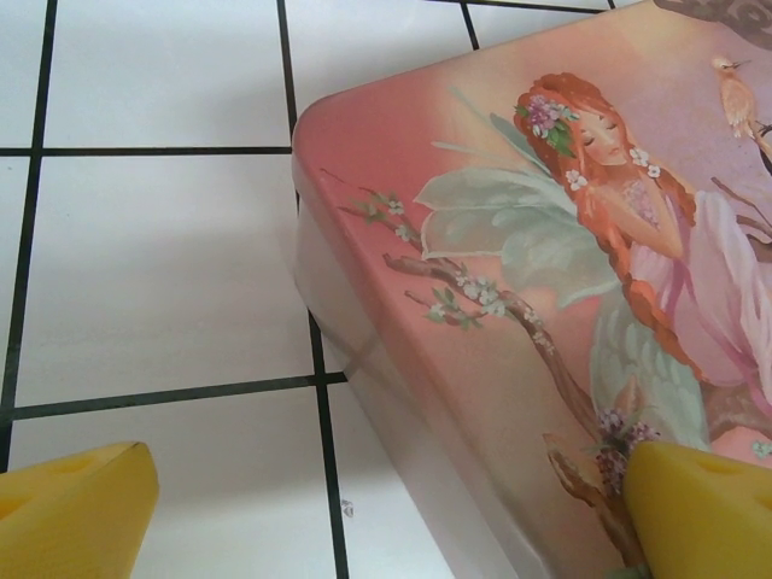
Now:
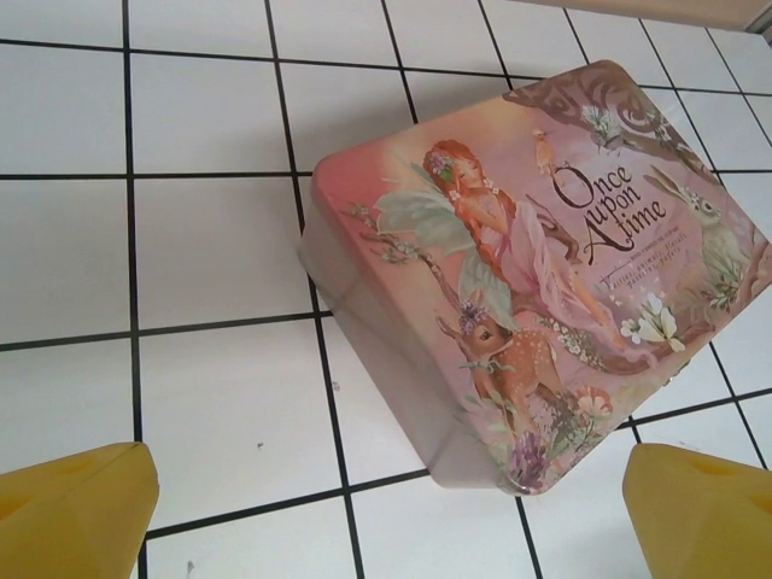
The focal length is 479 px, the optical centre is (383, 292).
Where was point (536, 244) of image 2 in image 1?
[740, 277]
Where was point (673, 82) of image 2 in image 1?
out of view
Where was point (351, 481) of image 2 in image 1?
out of view
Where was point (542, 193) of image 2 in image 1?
[742, 175]
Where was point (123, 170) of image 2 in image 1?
[27, 143]
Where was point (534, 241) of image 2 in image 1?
[738, 272]
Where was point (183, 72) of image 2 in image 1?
[137, 0]
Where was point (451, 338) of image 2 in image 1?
[585, 504]
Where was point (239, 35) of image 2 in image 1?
out of view
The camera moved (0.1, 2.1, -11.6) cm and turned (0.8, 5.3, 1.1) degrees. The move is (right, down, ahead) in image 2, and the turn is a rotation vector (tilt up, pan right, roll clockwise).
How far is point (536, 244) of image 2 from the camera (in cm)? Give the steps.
In image 1: (740, 277)
Lens distortion: small
With the camera's turn undone = (740, 277) rotated by (-0.8, -5.3, -1.1) degrees = (675, 278)
Disparity in x = 675 - 536 = 139 px
Pixels from centre = 675 - 383 = 292 px
Depth = (focal length * move right - pixels from centre * move ahead) / disparity = (479 * 0.1 - 292 * (-11.6)) / 139 = (47.9 - (-3387.2)) / 139 = 3435.1 / 139 = 24.7 cm
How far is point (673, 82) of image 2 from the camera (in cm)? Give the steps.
In image 1: out of view, so can't triangulate
Depth ≈ 48.3 cm
